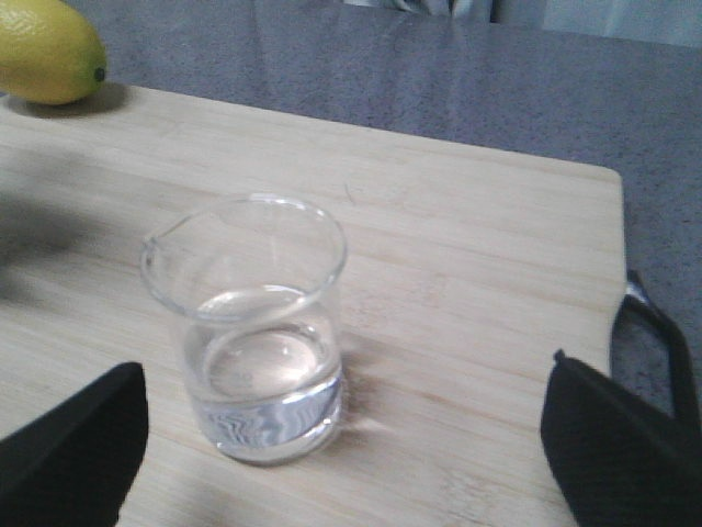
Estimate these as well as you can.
So how far away from us is pixel column 253, row 302 in this picture, in millimeters? Just the number.
158
So how far away from us is pixel column 570, row 219 in this picture, in millimeters? Just the number.
241
So how far away from us is pixel column 163, row 368 in this picture, in millimeters? Just the number.
169
So how far away from us is pixel column 234, row 344 in this picture, in millimeters? Just the number.
139
So how far away from us is pixel column 172, row 69 in this picture, in millimeters? Just the number.
435
So how far away from us is pixel column 659, row 452 in this picture, in millimeters? Just the number.
80
Report the depth value at pixel column 227, row 32. Use millimeters. Just the number.
519
